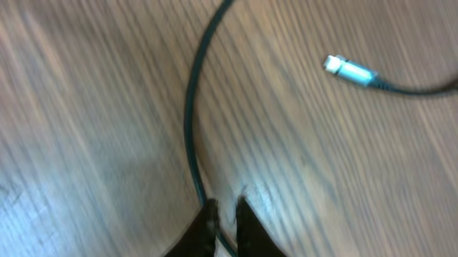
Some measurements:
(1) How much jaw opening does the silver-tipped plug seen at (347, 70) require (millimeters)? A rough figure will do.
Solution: Approximately 12 mm
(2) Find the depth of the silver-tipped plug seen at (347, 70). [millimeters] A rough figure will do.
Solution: Approximately 149 mm
